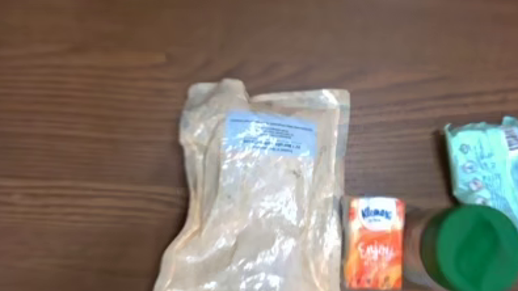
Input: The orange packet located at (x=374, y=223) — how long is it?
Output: 75 millimeters.
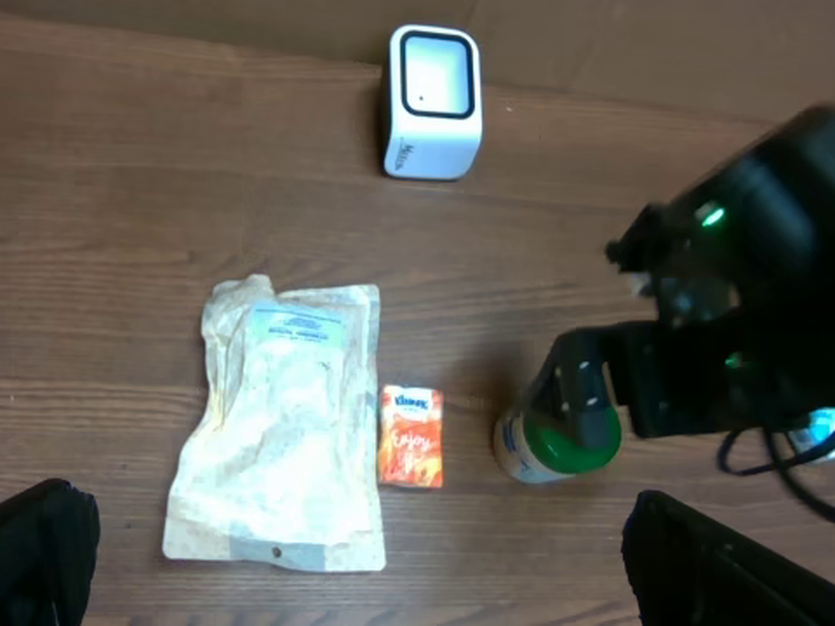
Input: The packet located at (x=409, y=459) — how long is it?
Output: 74 millimeters.
